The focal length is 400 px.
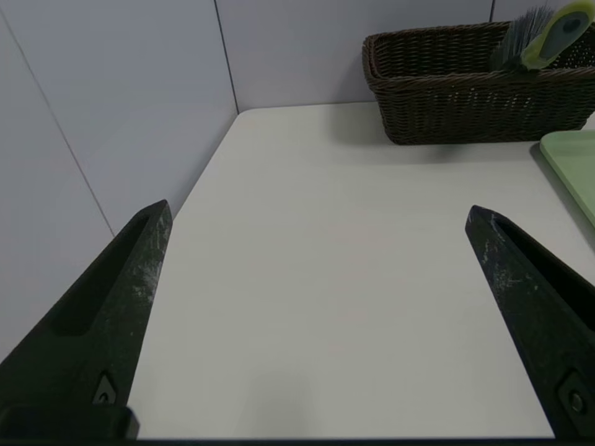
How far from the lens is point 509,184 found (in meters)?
0.44

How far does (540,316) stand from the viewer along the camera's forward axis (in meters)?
0.09

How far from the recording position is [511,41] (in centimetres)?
49.4

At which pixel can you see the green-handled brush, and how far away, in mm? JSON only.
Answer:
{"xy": [558, 34], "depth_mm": 381}

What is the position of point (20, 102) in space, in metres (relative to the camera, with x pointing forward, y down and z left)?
(0.268, -0.083, 0.190)

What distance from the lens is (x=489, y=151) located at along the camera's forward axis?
501 mm

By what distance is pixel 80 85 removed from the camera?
1.061ft

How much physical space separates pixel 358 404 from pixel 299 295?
108mm

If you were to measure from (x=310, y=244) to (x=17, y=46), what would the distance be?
281 millimetres

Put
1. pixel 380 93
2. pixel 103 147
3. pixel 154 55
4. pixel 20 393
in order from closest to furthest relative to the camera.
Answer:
pixel 20 393, pixel 103 147, pixel 154 55, pixel 380 93

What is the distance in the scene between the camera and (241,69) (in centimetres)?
66.7

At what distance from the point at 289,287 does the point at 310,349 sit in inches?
2.66

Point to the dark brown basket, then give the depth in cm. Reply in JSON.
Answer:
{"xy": [450, 106], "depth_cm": 47.8}

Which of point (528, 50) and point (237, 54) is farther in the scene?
point (237, 54)

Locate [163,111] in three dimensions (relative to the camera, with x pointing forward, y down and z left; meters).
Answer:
(0.462, -0.130, 0.157)

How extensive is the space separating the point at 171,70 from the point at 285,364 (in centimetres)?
36.9

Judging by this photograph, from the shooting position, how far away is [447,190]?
0.44 m

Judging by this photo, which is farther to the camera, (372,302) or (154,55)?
(154,55)

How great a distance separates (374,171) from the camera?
19.53 inches
